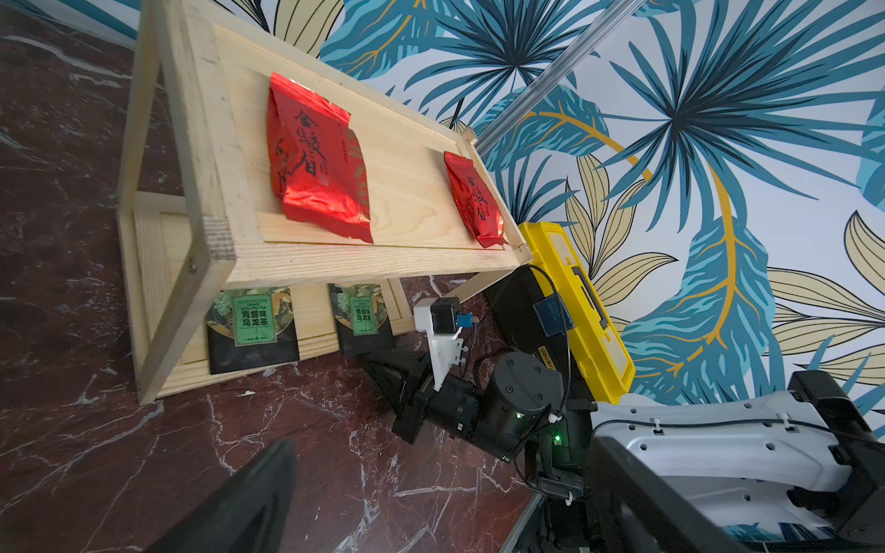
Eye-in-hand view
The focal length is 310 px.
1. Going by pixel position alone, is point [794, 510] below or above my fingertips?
below
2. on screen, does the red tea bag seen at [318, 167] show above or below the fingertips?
above
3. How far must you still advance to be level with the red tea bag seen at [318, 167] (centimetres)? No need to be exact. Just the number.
12
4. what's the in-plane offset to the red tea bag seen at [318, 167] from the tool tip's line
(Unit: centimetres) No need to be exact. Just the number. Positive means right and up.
(-7, 6)
